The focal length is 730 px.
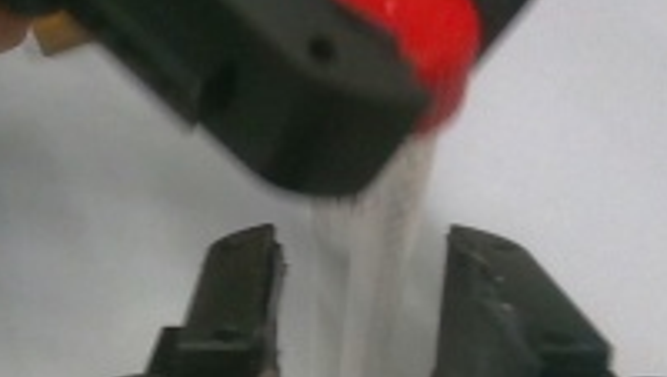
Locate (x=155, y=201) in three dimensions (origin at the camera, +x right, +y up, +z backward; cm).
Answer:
(-6.7, -0.5, -26.7)

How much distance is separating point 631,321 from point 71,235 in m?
0.19

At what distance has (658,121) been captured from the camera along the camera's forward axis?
29.6 cm

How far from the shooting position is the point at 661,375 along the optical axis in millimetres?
223

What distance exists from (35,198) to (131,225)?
1.61 inches

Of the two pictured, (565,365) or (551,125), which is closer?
(565,365)

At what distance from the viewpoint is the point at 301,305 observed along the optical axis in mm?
238

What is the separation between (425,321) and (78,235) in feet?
0.41

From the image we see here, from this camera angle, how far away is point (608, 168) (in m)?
0.28

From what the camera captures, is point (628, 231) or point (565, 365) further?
point (628, 231)

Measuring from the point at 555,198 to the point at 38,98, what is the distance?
21.3cm

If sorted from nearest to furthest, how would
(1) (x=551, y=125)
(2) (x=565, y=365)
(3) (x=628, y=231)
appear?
(2) (x=565, y=365) < (3) (x=628, y=231) < (1) (x=551, y=125)

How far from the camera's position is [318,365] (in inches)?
8.81

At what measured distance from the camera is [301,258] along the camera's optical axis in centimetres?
25.2

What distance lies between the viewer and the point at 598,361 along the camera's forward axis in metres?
0.07

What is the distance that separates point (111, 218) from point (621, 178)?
0.19m

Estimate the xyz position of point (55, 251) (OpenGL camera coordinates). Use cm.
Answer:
(-9.9, -2.3, -25.1)

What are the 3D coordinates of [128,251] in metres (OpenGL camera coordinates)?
(-0.073, -0.022, -0.252)

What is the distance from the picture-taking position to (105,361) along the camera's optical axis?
22.3cm

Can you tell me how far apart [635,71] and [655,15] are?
0.137ft

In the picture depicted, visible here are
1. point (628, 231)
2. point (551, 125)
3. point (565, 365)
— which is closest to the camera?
point (565, 365)

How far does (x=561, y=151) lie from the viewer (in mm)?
285
